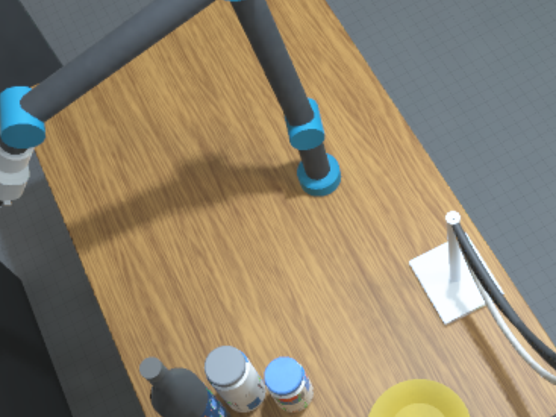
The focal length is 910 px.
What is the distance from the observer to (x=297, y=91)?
1.40 m

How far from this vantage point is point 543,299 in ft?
6.91

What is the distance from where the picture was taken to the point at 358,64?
176.4 centimetres

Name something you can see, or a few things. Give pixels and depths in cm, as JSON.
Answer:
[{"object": "bottle", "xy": [187, 404], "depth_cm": 129.1}, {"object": "jar", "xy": [288, 384], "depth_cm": 137.9}]

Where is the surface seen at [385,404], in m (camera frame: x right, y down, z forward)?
(0.170, 0.309, 1.425)

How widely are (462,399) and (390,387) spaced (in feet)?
0.39

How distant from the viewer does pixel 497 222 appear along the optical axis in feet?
7.30

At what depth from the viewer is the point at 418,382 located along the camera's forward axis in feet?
4.68

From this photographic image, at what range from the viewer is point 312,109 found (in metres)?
1.48

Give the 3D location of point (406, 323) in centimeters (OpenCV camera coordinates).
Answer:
(21.3, 19.0, 149.6)

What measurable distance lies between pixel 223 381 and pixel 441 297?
391 millimetres

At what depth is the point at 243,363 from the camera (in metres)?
1.36

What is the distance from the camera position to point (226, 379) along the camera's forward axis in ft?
4.45

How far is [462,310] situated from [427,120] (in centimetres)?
101.6
